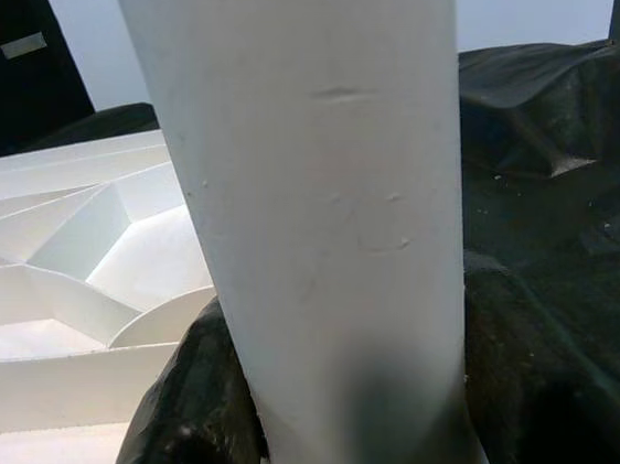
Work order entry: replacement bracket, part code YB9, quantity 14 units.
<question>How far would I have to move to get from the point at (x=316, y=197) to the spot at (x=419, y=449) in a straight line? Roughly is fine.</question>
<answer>About 4 cm apart.</answer>
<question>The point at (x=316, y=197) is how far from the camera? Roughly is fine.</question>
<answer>Approximately 5 cm.</answer>
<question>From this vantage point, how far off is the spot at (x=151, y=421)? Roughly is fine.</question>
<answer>6 cm or so.</answer>
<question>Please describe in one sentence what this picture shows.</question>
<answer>A large, smooth white object fills the centre of the view, with a white compartmented structure on the left and dark, wrinkled sheeting behind and to the right.</answer>
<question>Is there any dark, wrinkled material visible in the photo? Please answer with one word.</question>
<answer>Yes</answer>
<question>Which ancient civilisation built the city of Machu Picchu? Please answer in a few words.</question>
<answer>The Inca civilisation</answer>
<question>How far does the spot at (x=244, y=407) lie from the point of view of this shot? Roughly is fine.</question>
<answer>That's 6 cm.</answer>
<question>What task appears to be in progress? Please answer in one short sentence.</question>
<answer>The task is not clear from this view, although the camera is facing a smooth white object at close range.</answer>
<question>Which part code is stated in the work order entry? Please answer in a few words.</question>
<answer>Part code YB9</answer>
